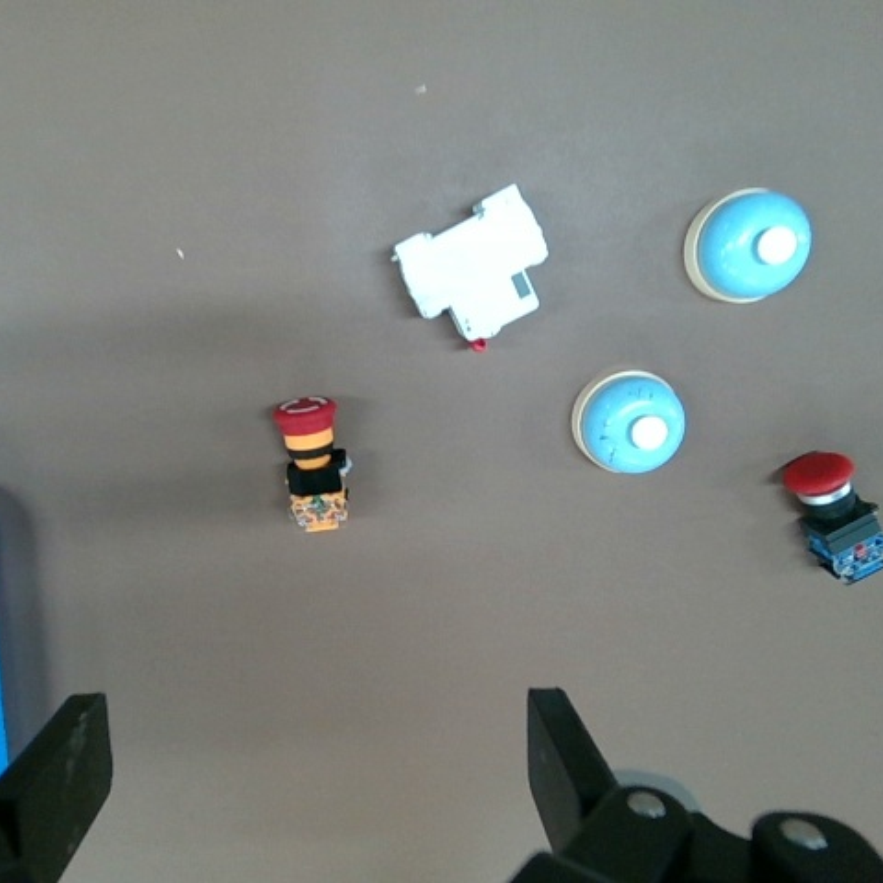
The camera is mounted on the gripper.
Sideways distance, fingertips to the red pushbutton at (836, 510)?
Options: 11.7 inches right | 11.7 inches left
11.7 inches right
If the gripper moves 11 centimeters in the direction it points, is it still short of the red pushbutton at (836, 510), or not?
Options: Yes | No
Yes
